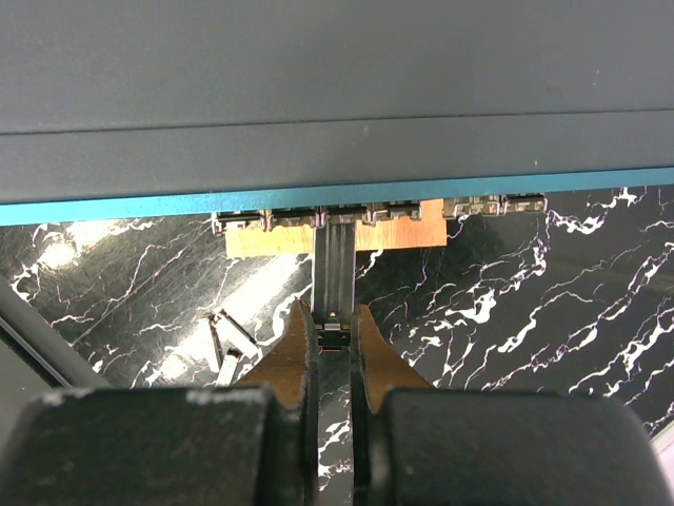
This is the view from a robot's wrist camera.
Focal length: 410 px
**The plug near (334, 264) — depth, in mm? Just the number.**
134

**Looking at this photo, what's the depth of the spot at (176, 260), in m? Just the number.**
0.418

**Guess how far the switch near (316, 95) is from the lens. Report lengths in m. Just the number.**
0.100

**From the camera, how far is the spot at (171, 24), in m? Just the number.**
0.094

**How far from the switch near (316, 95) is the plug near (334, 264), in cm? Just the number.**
5.4

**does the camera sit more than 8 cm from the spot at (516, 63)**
yes

